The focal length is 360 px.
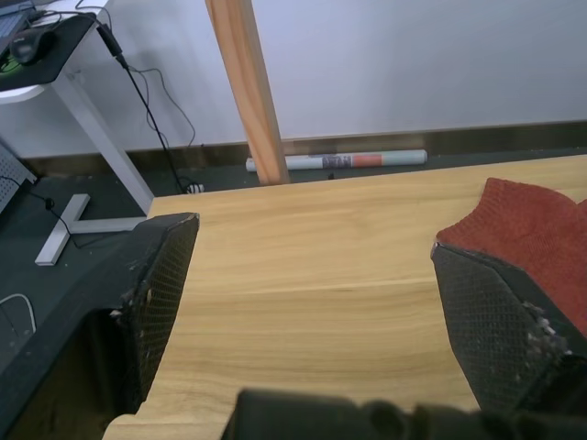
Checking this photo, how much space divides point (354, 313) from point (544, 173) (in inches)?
7.24

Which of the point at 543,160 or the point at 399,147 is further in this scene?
the point at 399,147

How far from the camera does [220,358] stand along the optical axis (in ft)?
0.913

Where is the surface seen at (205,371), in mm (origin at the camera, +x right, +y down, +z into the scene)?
(-68, 119, 276)

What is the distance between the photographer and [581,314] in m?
0.207

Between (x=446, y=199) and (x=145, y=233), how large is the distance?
10.47 inches

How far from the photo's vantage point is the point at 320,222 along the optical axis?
12.79 inches

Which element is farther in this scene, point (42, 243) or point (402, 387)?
point (42, 243)

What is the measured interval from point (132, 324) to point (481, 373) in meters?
0.072

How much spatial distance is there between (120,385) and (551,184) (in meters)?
0.309

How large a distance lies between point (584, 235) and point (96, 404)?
0.290 m

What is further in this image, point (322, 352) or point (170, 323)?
point (322, 352)

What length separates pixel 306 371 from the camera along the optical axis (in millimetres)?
250

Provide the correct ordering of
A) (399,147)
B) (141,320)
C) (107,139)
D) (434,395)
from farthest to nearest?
(399,147)
(107,139)
(434,395)
(141,320)

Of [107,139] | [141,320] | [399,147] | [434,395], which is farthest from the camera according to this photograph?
[399,147]

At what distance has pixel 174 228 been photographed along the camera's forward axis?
0.082 metres

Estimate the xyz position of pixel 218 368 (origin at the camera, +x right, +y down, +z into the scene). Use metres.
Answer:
(-0.058, 0.115, 0.274)

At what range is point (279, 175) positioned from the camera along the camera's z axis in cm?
35.7

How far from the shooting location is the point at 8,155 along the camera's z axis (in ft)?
4.377

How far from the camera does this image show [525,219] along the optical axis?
0.825 ft

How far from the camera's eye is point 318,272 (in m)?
0.295

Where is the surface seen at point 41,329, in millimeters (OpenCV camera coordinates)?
(-46, 20, 64)
